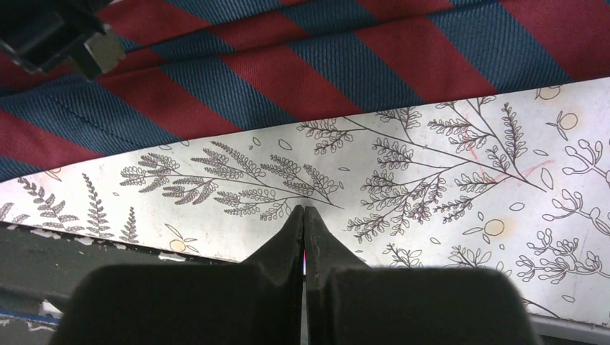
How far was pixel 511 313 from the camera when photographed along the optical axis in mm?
30

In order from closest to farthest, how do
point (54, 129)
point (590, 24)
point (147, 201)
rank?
point (590, 24) → point (54, 129) → point (147, 201)

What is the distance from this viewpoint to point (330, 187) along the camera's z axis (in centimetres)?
14.7

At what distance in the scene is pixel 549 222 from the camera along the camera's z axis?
5.71 inches

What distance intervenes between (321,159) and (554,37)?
0.325ft

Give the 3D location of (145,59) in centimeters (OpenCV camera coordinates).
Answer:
(-6.8, -4.9, 13.0)

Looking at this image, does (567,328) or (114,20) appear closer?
(114,20)

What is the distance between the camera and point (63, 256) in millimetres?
172

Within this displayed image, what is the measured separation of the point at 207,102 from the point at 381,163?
0.265 ft

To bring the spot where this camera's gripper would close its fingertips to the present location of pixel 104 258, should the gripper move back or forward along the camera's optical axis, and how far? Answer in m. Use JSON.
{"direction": "forward", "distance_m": 0.020}

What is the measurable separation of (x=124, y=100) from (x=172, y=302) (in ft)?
0.409

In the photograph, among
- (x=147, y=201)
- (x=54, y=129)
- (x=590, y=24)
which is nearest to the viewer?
(x=590, y=24)

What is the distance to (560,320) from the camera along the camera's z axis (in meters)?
0.163

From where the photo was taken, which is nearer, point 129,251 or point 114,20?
point 114,20

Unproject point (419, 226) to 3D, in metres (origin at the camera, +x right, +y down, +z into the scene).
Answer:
(0.054, 0.025, 0.150)

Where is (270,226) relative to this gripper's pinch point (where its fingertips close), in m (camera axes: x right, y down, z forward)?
(-0.018, 0.007, 0.007)

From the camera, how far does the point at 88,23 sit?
6.0 cm

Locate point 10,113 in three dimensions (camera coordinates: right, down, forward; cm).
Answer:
(-12.6, -2.7, 13.0)

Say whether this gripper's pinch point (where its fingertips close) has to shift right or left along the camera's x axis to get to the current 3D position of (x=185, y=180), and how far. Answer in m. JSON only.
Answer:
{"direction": "left", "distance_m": 0.059}

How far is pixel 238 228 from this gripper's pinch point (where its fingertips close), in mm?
36

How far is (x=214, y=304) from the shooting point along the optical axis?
3.1 centimetres

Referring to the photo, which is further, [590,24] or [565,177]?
[565,177]

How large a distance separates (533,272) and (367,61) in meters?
0.133

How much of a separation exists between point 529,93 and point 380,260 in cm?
10.0

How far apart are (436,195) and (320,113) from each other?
2.61 inches

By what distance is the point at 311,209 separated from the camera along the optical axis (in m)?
0.140

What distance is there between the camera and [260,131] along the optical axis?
141mm
